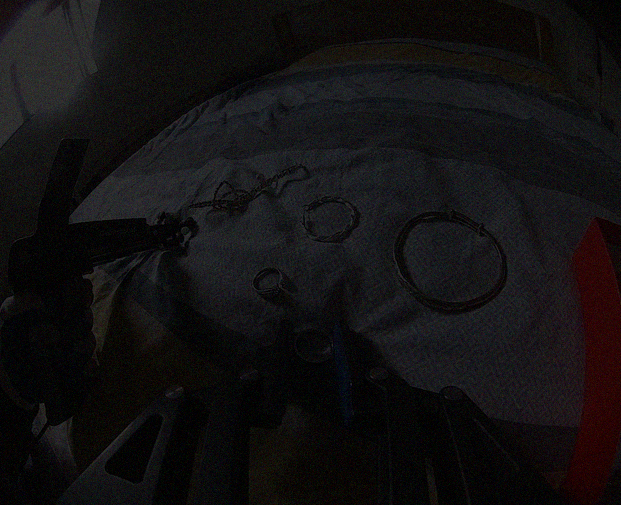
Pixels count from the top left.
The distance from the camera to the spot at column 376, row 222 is 0.153 metres.
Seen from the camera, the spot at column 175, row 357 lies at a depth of 0.120 metres.
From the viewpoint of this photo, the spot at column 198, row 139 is 0.471 metres away.
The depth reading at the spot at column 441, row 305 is 0.106 metres.
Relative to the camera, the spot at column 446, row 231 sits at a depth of 0.134 metres.
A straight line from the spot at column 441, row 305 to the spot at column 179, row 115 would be 1.781 metres long.
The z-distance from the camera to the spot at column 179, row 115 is 1.276 metres.
